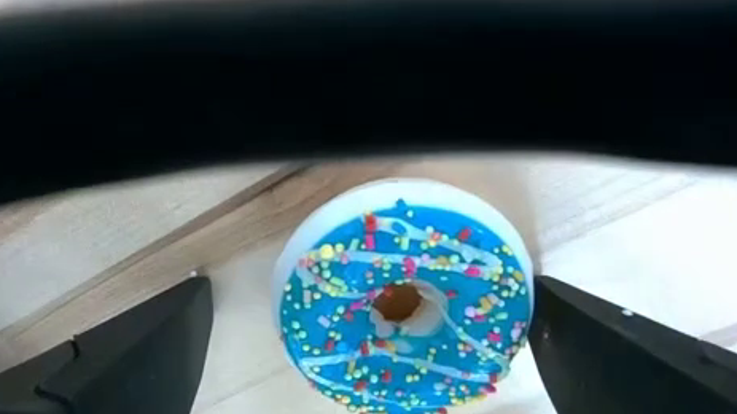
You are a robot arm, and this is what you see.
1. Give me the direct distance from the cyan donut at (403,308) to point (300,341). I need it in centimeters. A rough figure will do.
2 cm
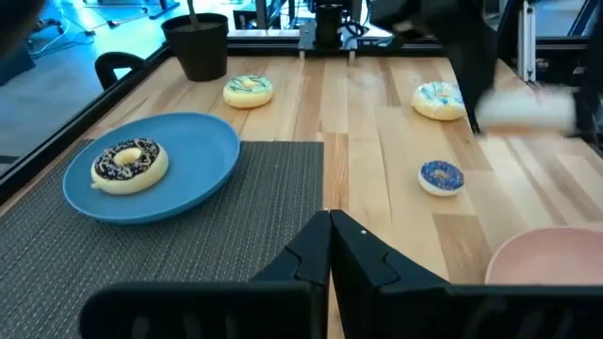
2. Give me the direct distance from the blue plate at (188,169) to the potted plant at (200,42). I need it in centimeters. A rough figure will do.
29 cm
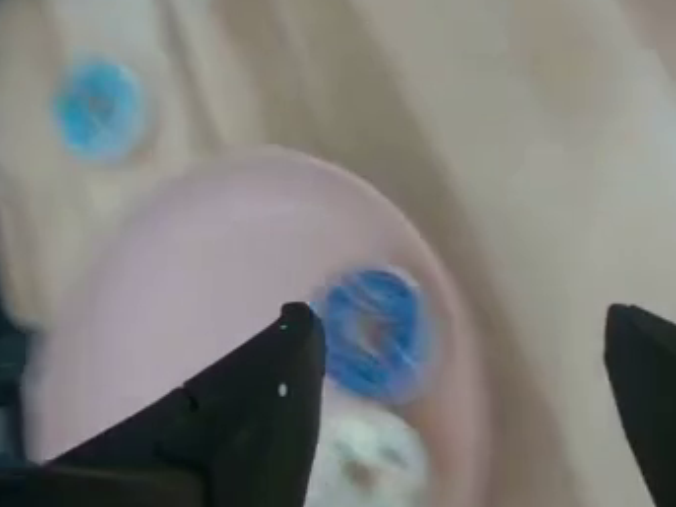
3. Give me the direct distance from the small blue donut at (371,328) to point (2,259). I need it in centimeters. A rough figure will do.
20 cm
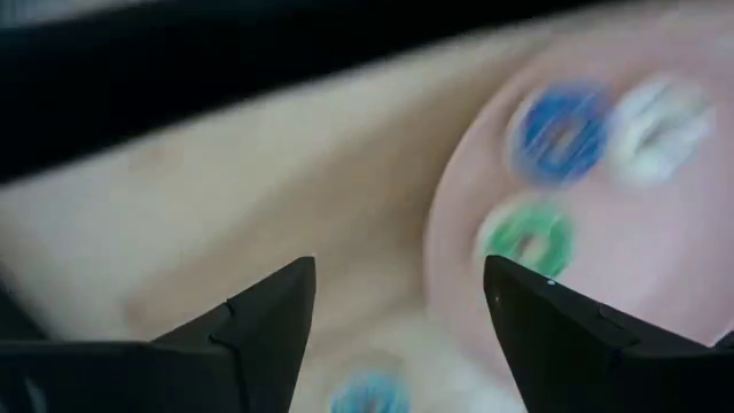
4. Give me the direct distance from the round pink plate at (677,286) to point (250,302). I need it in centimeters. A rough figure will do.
27 cm
